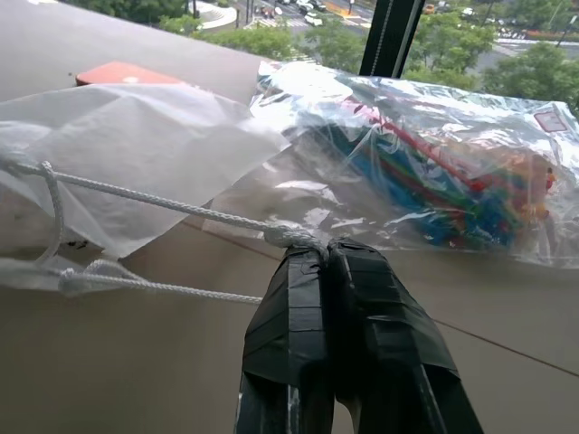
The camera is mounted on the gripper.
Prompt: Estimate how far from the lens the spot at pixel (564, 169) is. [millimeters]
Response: 238 mm.

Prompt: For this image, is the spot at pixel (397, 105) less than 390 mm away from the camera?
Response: Yes.

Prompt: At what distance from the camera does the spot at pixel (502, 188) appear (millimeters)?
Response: 243 mm.

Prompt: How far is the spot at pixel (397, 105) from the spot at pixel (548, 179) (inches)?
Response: 4.8 in.

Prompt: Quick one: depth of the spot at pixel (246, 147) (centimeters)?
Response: 20.9 cm.

